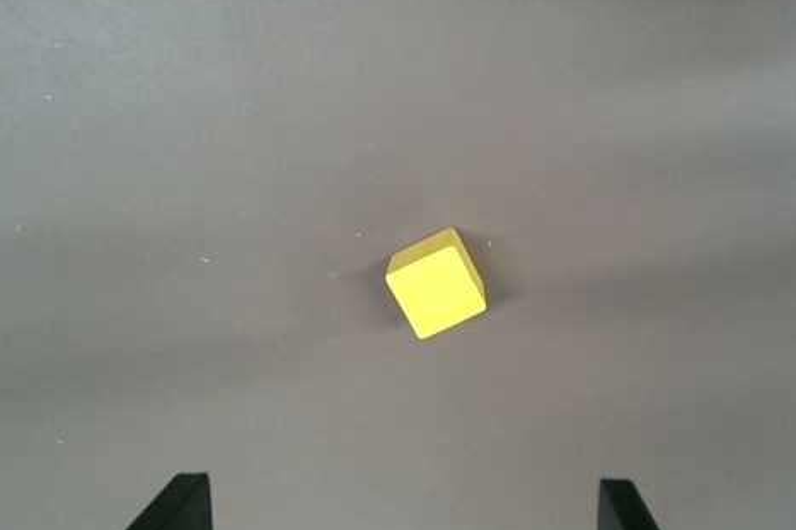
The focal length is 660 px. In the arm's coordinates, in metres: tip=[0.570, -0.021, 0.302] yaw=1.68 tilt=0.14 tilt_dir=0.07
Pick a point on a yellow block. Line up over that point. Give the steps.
Yellow block: pixel (437, 285)
Where the gripper would land: (434, 240)
Offset right in the image ≈ 0.001 m
Offset up in the image ≈ -0.024 m
Image right, in the arm's axes = (cos(yaw), sin(yaw)) = (cos(1.68), sin(1.68)) = (-0.109, 0.994)
Image up, in the arm's axes = (-sin(yaw), cos(yaw)) = (-0.994, -0.109)
Move = offset right × image right + offset up × image up = 0.001 × (-0.109, 0.994) + (-0.024) × (-0.994, -0.109) = (0.024, 0.004) m
Target = tip + move = (0.570, -0.021) + (0.024, 0.004) = (0.594, -0.017) m
Distance to move = √(0.024² + 0.004²) = 0.024 m
Already lined up (within 0.02 m)? 0.024 ≥ 0.02, so no
